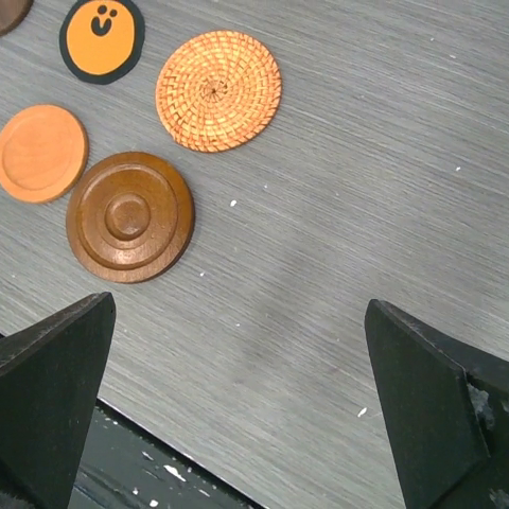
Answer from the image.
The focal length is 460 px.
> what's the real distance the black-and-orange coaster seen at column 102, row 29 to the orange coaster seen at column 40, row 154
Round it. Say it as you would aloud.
Thirteen centimetres
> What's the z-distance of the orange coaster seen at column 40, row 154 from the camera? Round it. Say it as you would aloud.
Forty centimetres
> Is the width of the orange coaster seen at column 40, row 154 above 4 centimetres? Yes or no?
Yes
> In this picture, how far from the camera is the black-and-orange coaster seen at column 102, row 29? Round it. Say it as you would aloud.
Forty-one centimetres
